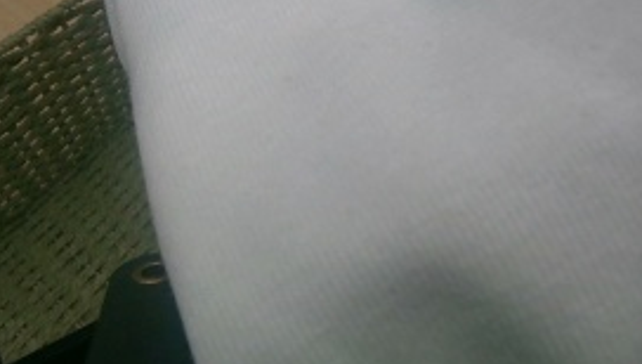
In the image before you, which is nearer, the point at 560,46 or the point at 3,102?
the point at 560,46

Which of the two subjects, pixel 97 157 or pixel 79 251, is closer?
pixel 79 251

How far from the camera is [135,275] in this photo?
0.083 metres

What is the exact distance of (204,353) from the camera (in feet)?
0.210

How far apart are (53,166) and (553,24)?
0.346 metres

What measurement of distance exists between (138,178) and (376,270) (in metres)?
0.328

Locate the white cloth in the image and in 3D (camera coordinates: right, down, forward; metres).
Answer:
(411,152), at (0.010, -0.003, 0.055)

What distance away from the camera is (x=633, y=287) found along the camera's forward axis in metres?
0.056

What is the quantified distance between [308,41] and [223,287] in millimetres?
31

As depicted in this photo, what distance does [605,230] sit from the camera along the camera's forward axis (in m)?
0.054

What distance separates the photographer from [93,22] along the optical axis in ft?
0.982

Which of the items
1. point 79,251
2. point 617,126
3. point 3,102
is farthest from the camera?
point 79,251

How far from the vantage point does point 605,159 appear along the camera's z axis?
5.3 centimetres

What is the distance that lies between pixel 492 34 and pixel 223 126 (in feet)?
0.105

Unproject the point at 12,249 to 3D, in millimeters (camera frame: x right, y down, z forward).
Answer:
(-196, 43, 327)

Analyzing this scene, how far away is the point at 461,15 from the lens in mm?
57

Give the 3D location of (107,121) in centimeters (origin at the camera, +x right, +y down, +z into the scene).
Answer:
(-15.0, -4.2, 35.7)

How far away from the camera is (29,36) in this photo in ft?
0.886
